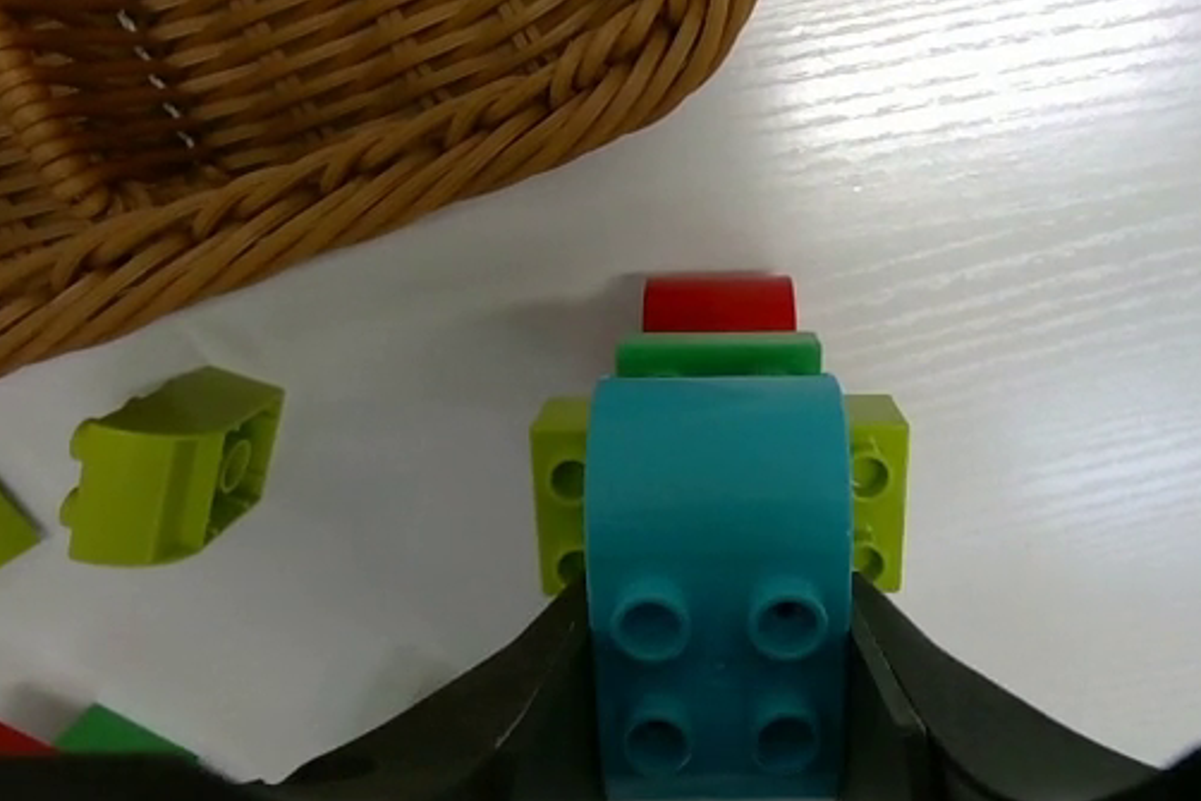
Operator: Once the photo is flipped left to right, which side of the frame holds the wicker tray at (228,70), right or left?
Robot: Right
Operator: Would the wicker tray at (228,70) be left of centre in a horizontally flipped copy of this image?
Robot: No
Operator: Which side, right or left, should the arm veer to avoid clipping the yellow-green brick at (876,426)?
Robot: Left
